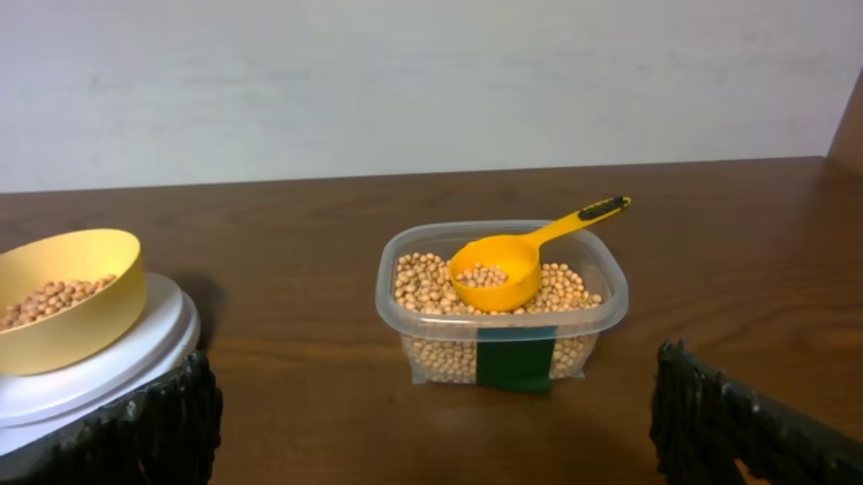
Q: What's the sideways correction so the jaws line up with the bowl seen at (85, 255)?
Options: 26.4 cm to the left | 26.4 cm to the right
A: 26.4 cm to the left
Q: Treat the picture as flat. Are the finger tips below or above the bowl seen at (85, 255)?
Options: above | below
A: below
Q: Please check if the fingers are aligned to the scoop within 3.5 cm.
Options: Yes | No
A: No
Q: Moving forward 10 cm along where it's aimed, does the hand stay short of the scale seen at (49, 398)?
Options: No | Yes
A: Yes
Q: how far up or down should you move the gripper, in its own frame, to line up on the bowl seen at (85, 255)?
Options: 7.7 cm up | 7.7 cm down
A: 7.7 cm down
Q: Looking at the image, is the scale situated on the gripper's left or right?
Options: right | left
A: left
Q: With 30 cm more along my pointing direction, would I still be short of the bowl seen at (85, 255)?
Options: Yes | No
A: No
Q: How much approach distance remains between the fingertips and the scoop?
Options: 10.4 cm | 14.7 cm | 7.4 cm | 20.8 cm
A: 20.8 cm
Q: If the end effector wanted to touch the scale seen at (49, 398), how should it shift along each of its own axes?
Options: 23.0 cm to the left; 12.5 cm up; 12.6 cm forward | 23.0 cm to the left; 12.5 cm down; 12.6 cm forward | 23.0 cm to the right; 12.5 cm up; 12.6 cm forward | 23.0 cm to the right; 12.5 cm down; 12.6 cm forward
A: 23.0 cm to the left; 12.5 cm down; 12.6 cm forward
